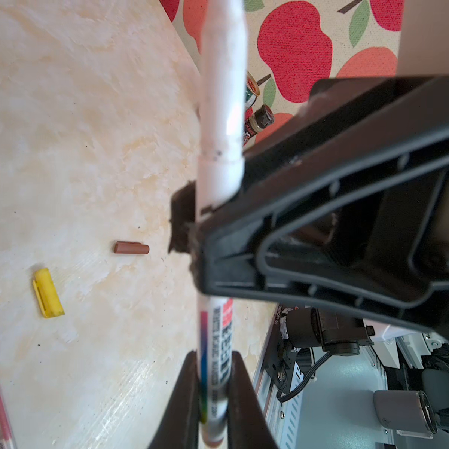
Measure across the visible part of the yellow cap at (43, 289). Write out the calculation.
Physical span ≈ 3.9 cm
Edges: (37, 271), (54, 316)
Apparent span = sqrt((54 - 37)^2 + (316 - 271)^2) = 48 px
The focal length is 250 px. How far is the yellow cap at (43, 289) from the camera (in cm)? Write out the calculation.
Distance = focal length * physical span / apparent span = 250 * 3.9 / 48 = 20.3 cm
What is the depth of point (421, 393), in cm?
63.9
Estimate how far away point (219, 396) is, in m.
0.075
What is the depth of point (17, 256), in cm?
21.7
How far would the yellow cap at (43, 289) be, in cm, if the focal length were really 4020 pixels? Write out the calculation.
Distance = focal length * physical span / apparent span = 4020 * 3.9 / 48 = 326.6 cm
